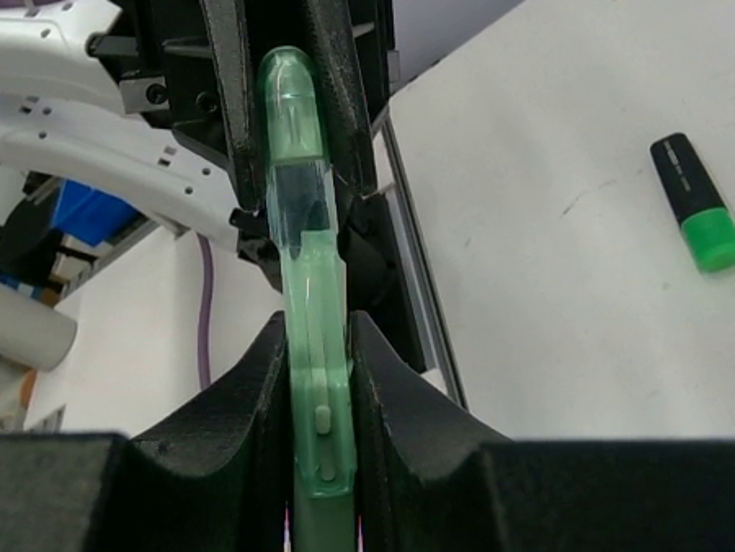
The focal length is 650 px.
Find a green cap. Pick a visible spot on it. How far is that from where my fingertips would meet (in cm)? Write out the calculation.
Where the fingertips would meet: pixel (321, 307), depth ~ 14.9 cm
Green cap: pixel (712, 237), depth ~ 36.8 cm
Ahead = object depth - fingertip depth = 36.8 - 14.9 = 21.9 cm
Right of the fingertips ~ 22.4 cm
Down from the fingertips ~ -1.4 cm
Total distance = sqrt(ahead**2 + right**2 + down**2) = sqrt(21.9**2 + 22.4**2 + (-1.4)**2) = 31.4 cm
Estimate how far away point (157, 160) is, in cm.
44.7
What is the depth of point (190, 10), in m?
0.161
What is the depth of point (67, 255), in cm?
208.1
